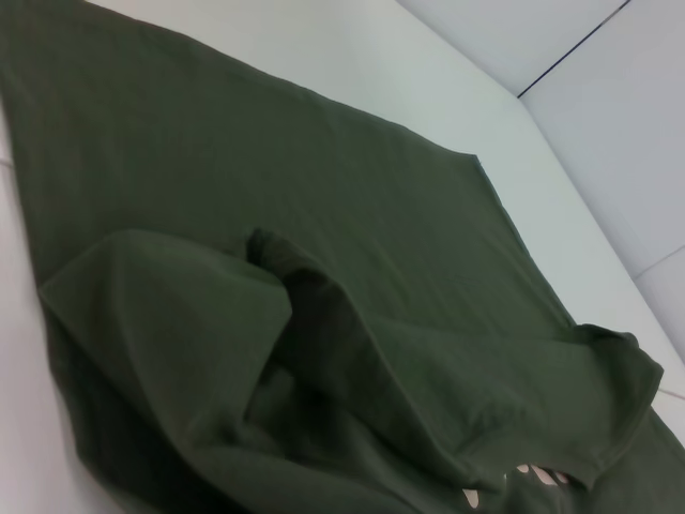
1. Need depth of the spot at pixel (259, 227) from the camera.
It's 37.2 cm away.
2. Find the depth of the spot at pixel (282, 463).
26.6 cm.
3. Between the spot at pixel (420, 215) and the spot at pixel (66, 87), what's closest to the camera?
It looks like the spot at pixel (66, 87) is nearer.
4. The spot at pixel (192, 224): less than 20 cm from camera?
No.
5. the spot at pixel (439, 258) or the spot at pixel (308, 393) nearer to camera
Closer: the spot at pixel (308, 393)
